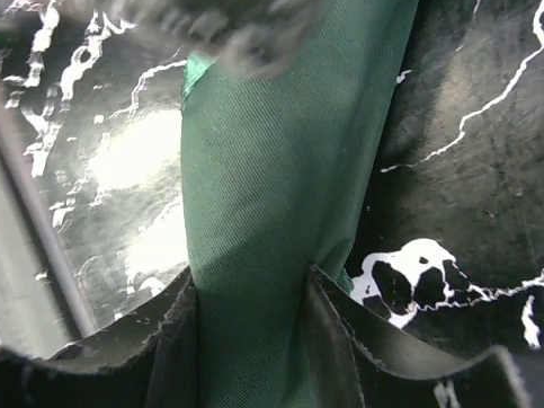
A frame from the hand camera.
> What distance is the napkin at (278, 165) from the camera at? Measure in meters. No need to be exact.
0.11 meters.
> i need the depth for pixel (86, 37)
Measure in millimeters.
213 millimeters.
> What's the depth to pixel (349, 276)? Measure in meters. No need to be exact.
0.15 meters.
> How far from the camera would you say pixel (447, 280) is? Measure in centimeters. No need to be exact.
13 centimeters.
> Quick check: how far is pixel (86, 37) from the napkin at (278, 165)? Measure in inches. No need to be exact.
6 inches.
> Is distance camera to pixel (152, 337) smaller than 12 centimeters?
Yes.
